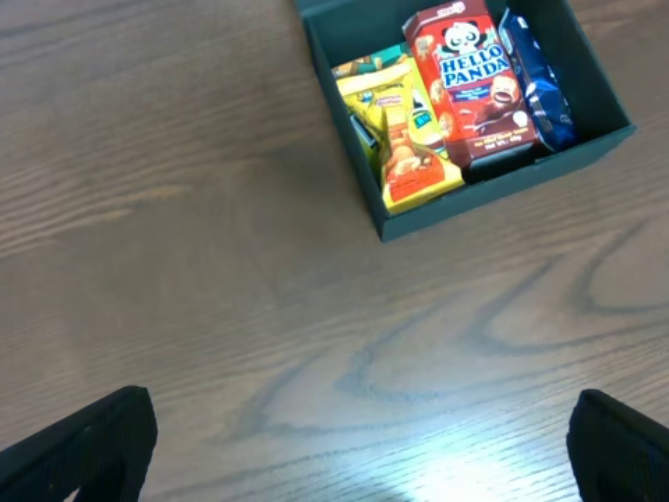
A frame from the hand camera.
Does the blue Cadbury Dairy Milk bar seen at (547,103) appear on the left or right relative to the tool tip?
right
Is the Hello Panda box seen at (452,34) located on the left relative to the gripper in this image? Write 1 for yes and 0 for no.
0
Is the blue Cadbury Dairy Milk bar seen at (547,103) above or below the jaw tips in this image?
above
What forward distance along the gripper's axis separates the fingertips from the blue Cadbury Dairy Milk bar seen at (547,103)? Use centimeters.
32.6 centimeters
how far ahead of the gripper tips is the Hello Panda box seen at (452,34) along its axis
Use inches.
14.0 inches
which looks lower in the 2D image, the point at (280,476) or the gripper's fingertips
the point at (280,476)
